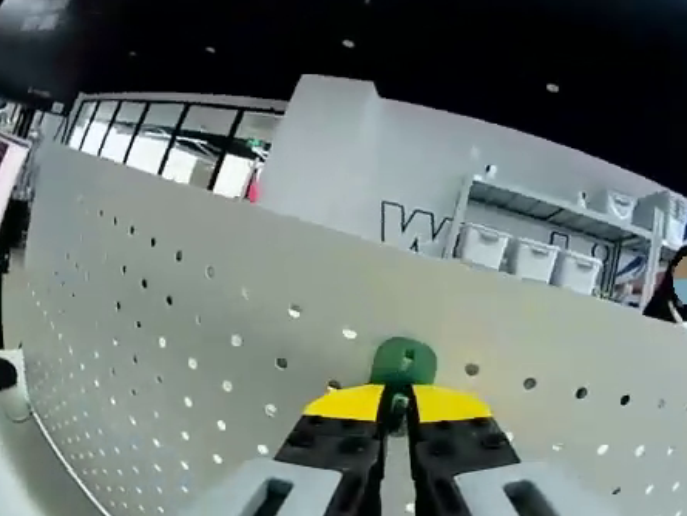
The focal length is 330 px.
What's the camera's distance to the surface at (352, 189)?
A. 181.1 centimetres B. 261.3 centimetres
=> B
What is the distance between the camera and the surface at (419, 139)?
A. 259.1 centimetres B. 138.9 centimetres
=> A
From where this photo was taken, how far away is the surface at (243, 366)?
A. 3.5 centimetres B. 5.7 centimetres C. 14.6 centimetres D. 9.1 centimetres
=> C
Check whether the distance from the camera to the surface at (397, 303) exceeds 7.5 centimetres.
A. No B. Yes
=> B
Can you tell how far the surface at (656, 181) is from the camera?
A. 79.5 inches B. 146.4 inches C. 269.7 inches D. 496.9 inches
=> A
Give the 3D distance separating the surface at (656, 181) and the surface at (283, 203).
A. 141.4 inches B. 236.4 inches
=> A
